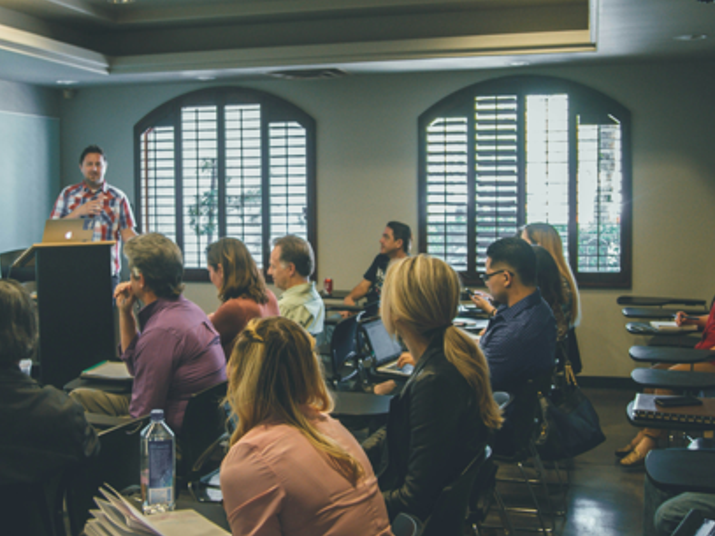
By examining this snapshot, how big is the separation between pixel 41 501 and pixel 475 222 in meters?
5.35

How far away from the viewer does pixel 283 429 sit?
1667 mm

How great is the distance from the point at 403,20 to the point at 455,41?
2.09 ft

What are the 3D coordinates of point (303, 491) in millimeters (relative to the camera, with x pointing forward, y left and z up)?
(1577, 110, -450)

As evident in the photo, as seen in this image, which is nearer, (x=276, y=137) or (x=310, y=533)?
(x=310, y=533)

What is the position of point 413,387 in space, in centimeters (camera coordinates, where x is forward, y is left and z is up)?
(226, -16, -35)

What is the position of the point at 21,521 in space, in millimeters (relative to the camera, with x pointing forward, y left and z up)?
(2088, 890, -672)

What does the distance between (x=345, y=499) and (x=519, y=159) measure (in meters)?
5.61

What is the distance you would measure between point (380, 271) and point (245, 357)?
16.0 feet

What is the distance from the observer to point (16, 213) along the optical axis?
719 centimetres

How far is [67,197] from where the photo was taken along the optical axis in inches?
251

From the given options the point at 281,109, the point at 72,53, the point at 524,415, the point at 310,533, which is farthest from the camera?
the point at 281,109

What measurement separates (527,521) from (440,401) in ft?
6.49

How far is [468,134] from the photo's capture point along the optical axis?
6.94 metres

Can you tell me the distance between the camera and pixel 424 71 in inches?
271

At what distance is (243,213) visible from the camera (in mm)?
7567

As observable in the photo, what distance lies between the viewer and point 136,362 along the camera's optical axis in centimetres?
313

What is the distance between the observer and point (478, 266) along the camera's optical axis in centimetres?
702

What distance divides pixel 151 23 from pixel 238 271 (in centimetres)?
381

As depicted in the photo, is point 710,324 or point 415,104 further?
point 415,104

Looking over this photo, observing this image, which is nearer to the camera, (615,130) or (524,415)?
(524,415)

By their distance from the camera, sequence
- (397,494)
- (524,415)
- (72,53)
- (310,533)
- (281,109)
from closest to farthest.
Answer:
(310,533) → (397,494) → (524,415) → (72,53) → (281,109)

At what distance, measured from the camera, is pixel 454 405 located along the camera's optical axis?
2.22 m
